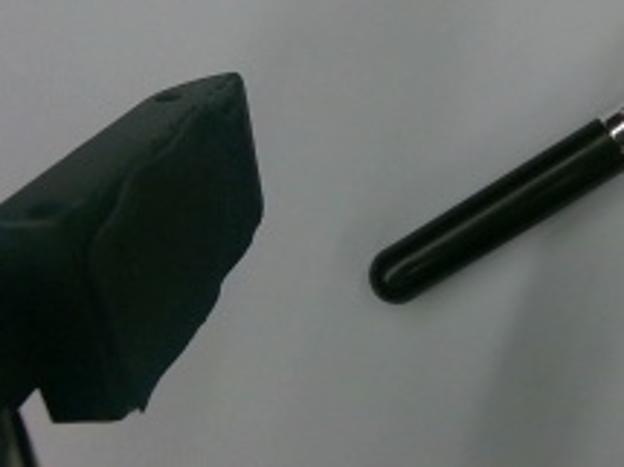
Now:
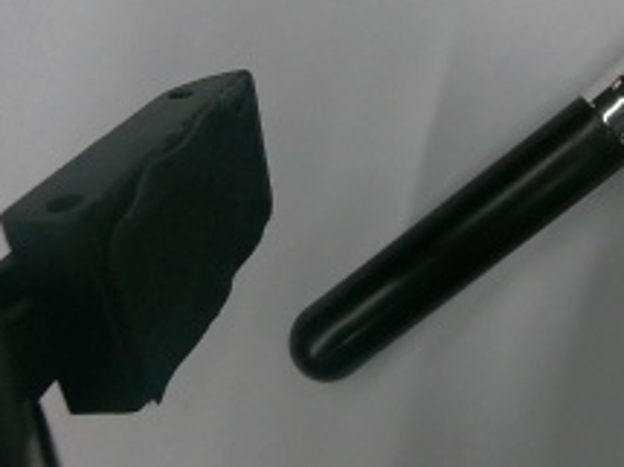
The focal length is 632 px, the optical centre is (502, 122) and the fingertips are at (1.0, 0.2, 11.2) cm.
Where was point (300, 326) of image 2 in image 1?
[380, 258]
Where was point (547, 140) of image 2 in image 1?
[567, 147]
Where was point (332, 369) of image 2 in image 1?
[400, 292]
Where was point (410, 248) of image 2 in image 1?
[464, 211]
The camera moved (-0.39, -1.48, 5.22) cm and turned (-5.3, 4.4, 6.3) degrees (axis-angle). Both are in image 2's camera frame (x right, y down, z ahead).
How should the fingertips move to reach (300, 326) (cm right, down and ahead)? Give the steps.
Match in image 1: (380, 258)
Lens distortion: small
With the camera's turn undone = (380, 258) rotated by (5.3, -4.4, -6.3) degrees = (344, 215)
Disparity in y = 215 - 326 = -111 px
Pixels from centre = 215 - 122 = 93 px
Depth = (focal length · move down - pixels from centre · move ahead) / disparity = (632 · (-1.48) - 93 · 5.22) / (-111) = (-935.36 - 485.46) / (-111) = -1420.82 / (-111) = 12.8 cm
Right of the camera = (x - centre x) · depth / focal length = (300 - 502) · 12.8 / 632 = -4.1 cm
Down from the camera = (y - centre y) · depth / focal length = (326 - 122) · 12.8 / 632 = 4.1 cm
From the fingertips = (right, down, depth) - fingertips = (-4.1, 4.1, 12.8) - (1.0, 0.2, 11.2) = (-5.1, 3.9, 1.6) cm
Between the fingers? no
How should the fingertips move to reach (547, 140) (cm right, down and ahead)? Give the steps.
Match in image 1: (567, 147)
Lens distortion: small
With the camera's turn undone = (567, 147) rotated by (5.3, -4.4, -6.3) degrees = (517, 84)
Disparity in y = 84 - 140 = -56 px
Pixels from centre = 84 - 122 = -38 px
Depth = (focal length · move down - pixels from centre · move ahead) / disparity = (632 · (-1.48) - (-38) · 5.22) / (-56) = (-935.36 - (-198.36)) / (-56) = -737 / (-56) = 13.2 cm
Right of the camera = (x - centre x) · depth / focal length = (547 - 502) · 13.2 / 632 = 0.9 cm
Down from the camera = (y - centre y) · depth / focal length = (140 - 122) · 13.2 / 632 = 0.4 cm
From the fingertips = (right, down, depth) - fingertips = (0.9, 0.4, 13.2) - (1.0, 0.2, 11.2) = (-0.1, 0.2, 2.0) cm
Between the fingers? no
